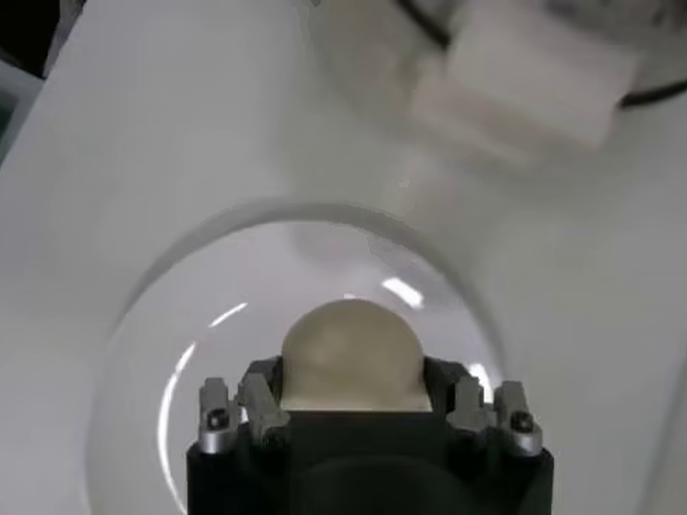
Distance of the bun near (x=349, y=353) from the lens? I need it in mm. 221 millimeters.
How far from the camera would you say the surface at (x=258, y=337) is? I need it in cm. 35.5 centimeters.
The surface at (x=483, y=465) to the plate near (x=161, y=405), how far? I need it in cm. 27.5 centimeters.
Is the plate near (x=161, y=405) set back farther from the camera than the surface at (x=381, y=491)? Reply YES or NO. YES.
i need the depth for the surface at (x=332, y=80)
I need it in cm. 38.7 centimeters.
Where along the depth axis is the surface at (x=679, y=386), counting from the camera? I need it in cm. 42.4 centimeters.
